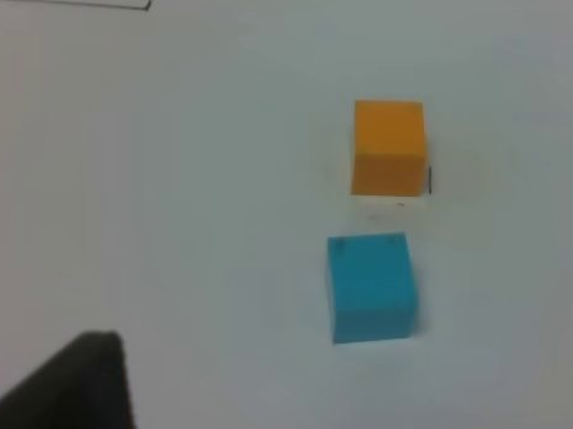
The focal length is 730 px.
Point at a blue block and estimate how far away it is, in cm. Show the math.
Position in the image: (369, 268)
Endpoints: (369, 236), (376, 340)
Apparent size = √((376 − 369)² + (340 − 236)²) = 104 px
True size ≈ 5.2 cm
Distance from the camera = focal length × true size / apparent size = 730 × 5.2 / 104 = 36.5 cm
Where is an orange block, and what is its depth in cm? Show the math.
Position in the image: (389, 168)
Endpoints: (388, 194), (391, 101)
Apparent size = √((391 − 388)² + (194 − 101)²) = 93 px
True size ≈ 5.4 cm
Distance from the camera = focal length × true size / apparent size = 730 × 5.4 / 93 = 42.4 cm
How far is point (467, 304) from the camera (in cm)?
39.3
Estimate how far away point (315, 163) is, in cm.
45.2
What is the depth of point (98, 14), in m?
0.537
